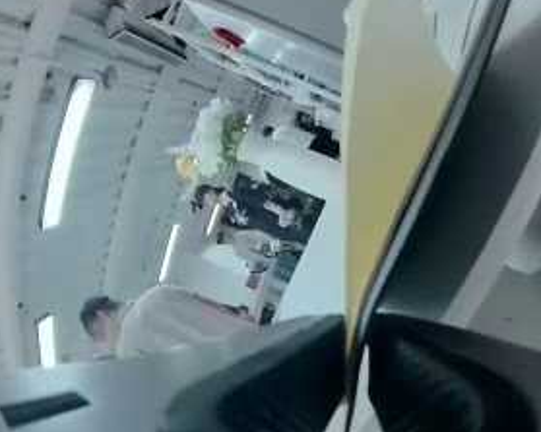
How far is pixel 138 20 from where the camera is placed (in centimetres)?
220.1

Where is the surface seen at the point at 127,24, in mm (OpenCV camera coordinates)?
(-1272, -1485, 2113)

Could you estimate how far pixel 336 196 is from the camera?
62.9 centimetres

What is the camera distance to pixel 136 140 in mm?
3694

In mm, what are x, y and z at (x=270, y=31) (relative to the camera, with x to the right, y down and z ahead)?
(-31, -665, 960)

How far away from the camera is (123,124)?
3308 mm

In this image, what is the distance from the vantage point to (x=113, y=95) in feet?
9.476

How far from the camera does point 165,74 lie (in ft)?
11.523

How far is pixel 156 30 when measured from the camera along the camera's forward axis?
2485 mm

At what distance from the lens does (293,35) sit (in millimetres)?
954

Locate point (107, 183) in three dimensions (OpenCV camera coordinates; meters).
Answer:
(-1.987, -0.342, 3.551)

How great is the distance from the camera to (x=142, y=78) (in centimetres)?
317.0
